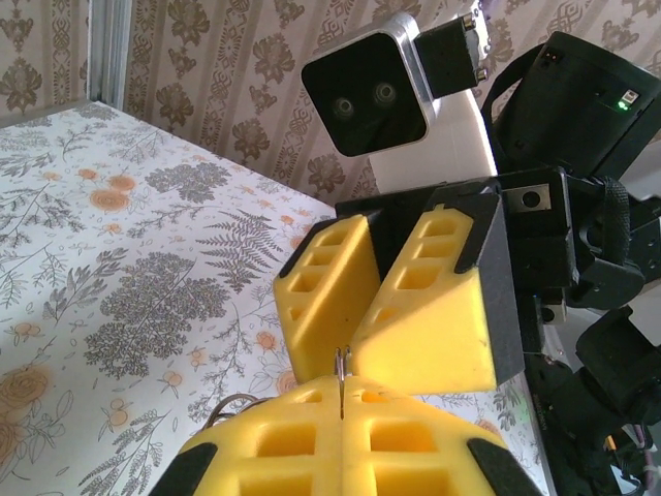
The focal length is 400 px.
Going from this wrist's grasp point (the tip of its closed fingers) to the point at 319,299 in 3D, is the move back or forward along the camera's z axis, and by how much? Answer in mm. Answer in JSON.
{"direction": "forward", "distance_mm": 27}

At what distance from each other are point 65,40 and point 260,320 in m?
0.521

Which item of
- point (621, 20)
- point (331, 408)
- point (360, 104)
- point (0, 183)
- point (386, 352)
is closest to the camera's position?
point (331, 408)

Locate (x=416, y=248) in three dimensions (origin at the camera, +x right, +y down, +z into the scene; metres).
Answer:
(0.025, 0.000, 0.122)

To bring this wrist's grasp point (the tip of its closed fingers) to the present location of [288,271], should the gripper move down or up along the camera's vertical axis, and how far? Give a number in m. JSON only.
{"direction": "up", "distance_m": 0.026}

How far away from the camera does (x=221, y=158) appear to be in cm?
63.5

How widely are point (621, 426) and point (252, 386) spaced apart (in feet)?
1.204

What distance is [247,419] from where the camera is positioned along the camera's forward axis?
71mm

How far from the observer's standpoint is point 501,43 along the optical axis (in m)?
0.548

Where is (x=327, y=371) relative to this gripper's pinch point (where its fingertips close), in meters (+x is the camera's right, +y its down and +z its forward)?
(-0.004, 0.002, 0.025)

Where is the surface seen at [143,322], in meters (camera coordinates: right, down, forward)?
(-0.168, 0.065, 0.352)

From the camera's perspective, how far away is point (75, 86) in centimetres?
63.6

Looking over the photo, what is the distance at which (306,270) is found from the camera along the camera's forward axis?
0.448ft

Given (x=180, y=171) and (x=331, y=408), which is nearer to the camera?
(x=331, y=408)

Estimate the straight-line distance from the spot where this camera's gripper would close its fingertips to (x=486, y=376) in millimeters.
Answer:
40

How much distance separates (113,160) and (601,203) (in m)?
0.544

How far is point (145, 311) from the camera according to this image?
0.362m

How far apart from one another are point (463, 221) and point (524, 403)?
1.374 feet

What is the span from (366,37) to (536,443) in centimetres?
43.8

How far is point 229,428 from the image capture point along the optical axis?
0.224 feet

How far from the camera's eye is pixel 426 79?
0.141 metres

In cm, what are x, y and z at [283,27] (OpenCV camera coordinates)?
(-7.5, -32.6, 58.9)

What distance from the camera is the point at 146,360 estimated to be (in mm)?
325

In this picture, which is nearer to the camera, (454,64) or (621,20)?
(454,64)

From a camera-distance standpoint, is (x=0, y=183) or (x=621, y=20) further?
(x=621, y=20)

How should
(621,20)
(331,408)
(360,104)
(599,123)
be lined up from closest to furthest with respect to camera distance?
(331,408)
(360,104)
(599,123)
(621,20)
